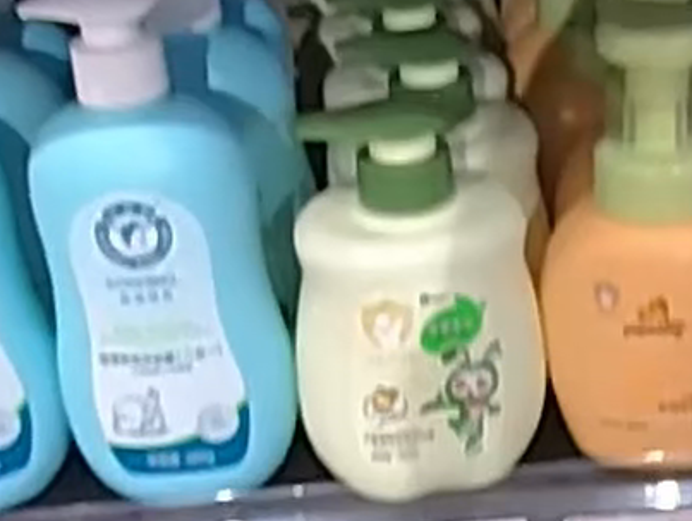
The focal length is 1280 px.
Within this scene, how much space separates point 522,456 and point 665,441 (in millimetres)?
57

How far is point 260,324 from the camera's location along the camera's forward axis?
494 mm

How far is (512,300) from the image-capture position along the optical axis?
47.5 cm

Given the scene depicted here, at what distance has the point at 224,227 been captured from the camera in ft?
1.531

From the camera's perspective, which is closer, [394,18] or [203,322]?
[203,322]

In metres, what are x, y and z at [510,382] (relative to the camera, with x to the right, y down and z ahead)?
(0.063, 0.047, 0.488)

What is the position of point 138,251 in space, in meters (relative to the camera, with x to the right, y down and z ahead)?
(-0.073, -0.003, 0.459)

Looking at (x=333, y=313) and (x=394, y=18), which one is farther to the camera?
(x=394, y=18)

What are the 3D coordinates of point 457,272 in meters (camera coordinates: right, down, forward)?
(0.040, 0.004, 0.456)

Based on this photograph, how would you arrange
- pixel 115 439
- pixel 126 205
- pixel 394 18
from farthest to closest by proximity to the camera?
pixel 394 18 → pixel 115 439 → pixel 126 205

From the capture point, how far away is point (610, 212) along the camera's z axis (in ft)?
1.541

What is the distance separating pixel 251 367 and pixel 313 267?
0.170ft

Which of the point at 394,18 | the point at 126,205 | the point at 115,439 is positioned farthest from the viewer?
the point at 394,18

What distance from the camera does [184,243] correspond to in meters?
0.459

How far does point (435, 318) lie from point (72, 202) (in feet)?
0.442

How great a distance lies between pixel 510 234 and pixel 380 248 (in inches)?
1.93

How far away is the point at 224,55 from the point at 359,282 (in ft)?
0.386

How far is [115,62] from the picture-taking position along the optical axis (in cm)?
44.1

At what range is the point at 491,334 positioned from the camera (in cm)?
47.4

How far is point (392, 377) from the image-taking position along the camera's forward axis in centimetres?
47.4

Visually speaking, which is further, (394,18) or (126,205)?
(394,18)

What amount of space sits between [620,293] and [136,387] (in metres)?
0.185

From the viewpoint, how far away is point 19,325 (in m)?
0.495
